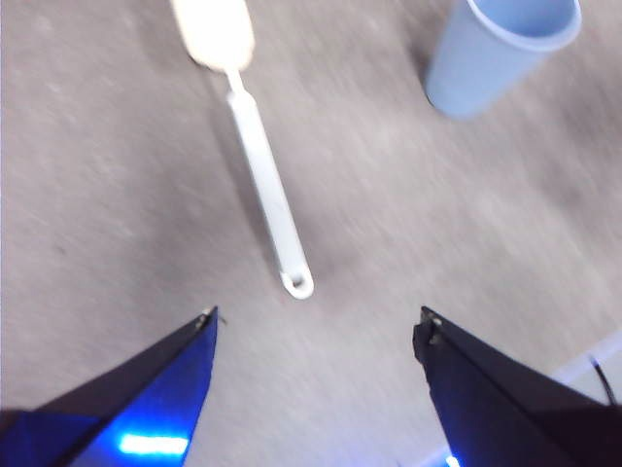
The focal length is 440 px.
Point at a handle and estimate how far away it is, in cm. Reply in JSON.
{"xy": [296, 279], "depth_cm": 31.8}
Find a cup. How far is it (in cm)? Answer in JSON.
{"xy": [496, 39], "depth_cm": 29.8}
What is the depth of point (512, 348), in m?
0.33
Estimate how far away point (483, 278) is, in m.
0.34
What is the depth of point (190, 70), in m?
0.37
